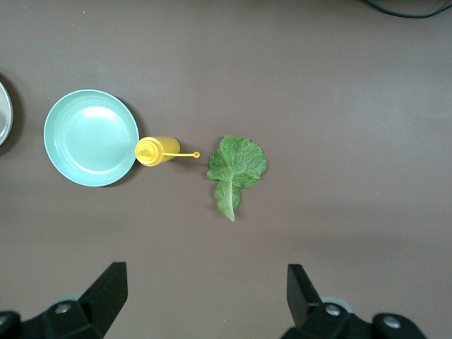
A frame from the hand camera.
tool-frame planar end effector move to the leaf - 3.5 cm to the right and 2.6 cm up
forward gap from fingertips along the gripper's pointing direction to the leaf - 41.0 cm
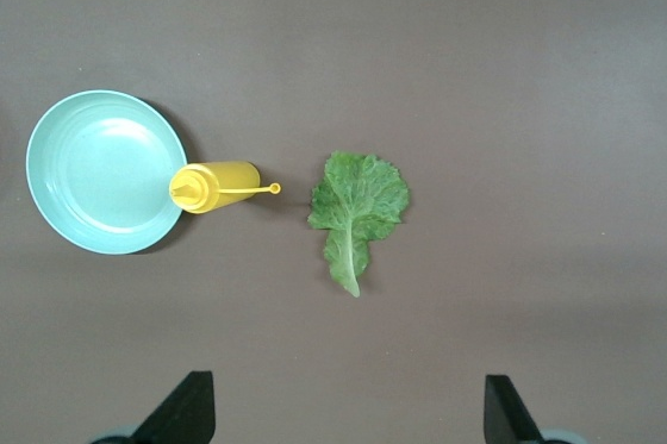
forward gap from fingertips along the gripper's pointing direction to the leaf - 40.6 cm
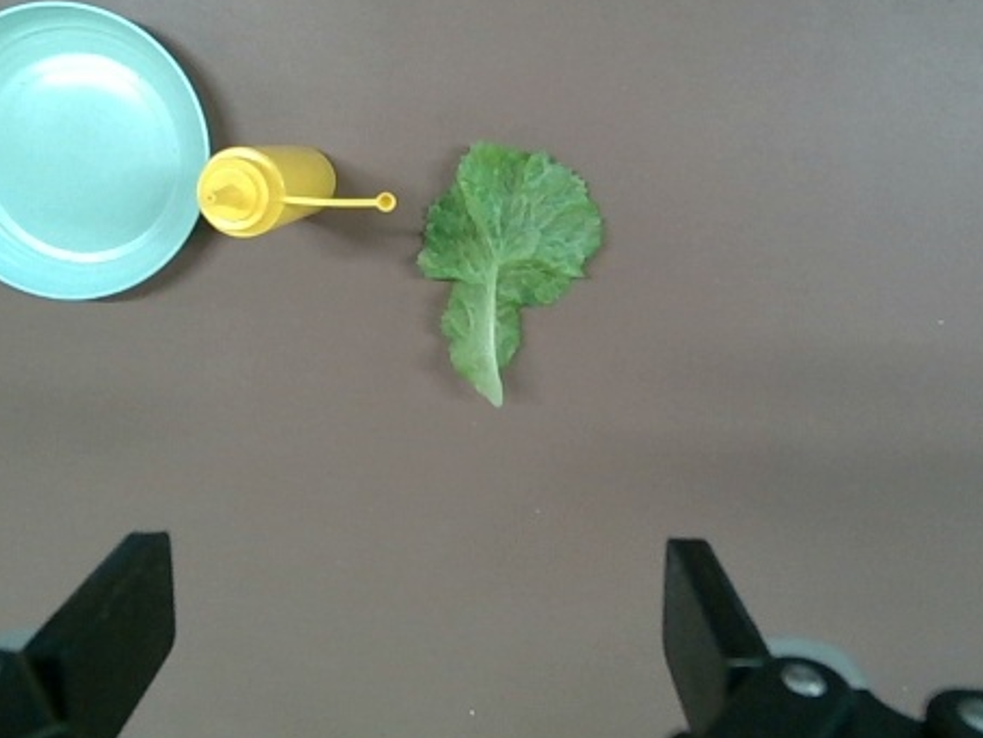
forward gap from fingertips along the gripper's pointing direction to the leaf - 41.0 cm
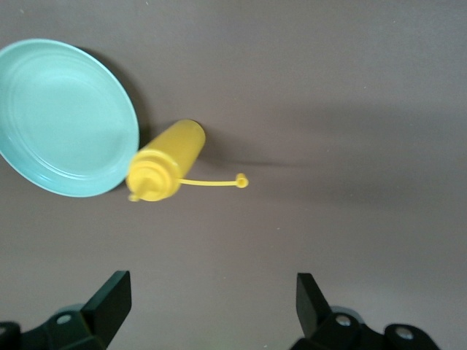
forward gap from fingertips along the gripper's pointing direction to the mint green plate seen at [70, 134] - 22.8 cm
